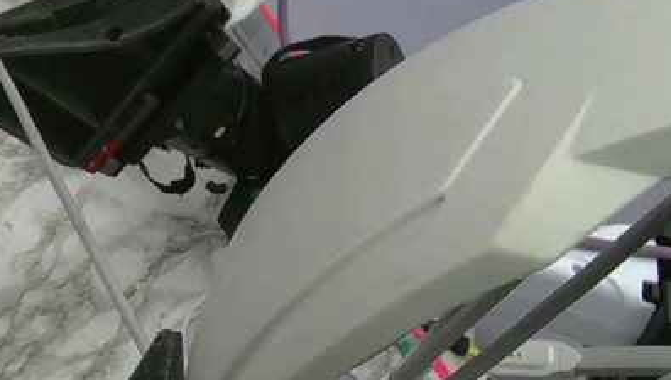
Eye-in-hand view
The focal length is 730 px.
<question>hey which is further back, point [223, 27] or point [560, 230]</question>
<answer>Point [223, 27]</answer>
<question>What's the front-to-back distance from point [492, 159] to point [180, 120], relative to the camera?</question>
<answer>About 28 cm</answer>
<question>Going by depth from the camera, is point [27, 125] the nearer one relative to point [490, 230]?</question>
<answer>No</answer>
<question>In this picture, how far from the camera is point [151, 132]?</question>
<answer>About 34 cm</answer>
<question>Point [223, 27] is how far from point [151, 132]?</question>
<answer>About 6 cm</answer>
